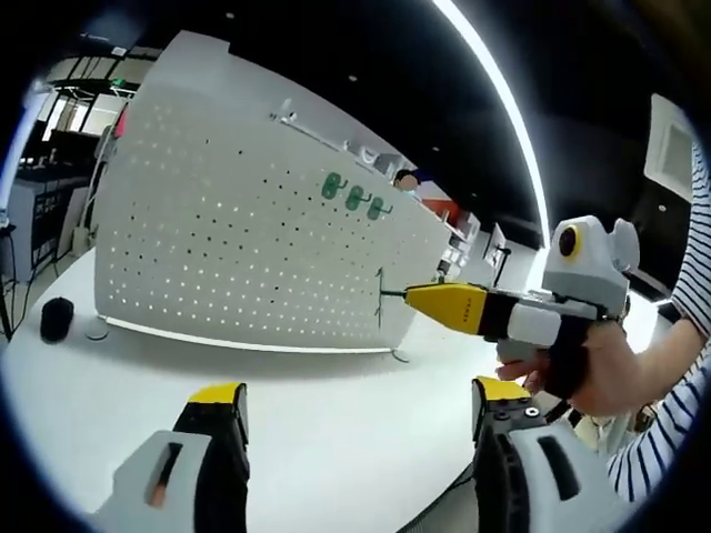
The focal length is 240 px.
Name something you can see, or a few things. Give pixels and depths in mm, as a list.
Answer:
- table [333, 422]: 296 mm
- white pegboard [244, 222]: 308 mm

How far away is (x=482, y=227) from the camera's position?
15.745 ft

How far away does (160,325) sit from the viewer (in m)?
0.27

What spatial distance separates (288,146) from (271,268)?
0.627 ft

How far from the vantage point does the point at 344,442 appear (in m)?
0.26

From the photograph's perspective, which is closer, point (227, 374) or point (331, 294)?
point (227, 374)

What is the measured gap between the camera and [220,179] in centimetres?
26.5

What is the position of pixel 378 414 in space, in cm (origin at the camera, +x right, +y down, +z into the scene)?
(3.5, 23.8, 34.7)

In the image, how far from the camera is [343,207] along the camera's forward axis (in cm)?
38.9

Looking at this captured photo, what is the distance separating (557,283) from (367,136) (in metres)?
3.43

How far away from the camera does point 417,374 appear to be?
0.54m

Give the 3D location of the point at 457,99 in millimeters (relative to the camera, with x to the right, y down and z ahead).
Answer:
(1123, -1969, 1939)

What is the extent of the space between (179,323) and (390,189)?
1.463ft

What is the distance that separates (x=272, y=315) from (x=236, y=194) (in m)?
0.21

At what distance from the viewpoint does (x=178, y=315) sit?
28.8 centimetres

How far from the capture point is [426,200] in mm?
3847

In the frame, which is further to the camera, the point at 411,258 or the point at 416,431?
the point at 411,258

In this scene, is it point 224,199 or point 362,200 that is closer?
point 224,199
